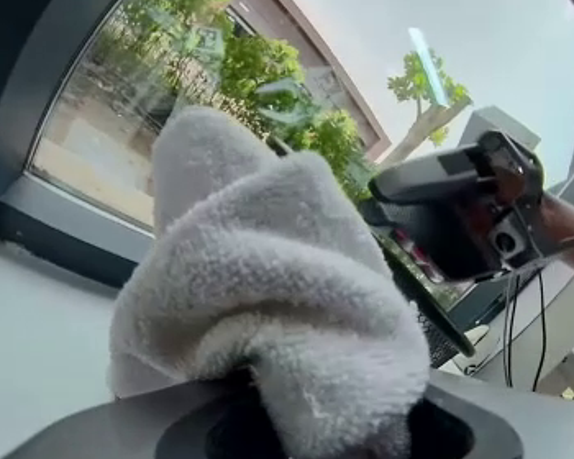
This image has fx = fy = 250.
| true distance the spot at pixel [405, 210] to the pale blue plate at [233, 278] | No pale blue plate in this image. |
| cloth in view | Yes. |
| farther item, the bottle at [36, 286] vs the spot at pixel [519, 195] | Bottle not found. |
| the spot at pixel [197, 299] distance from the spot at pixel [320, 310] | 0.039 m. |
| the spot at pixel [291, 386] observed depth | 0.066 m. |
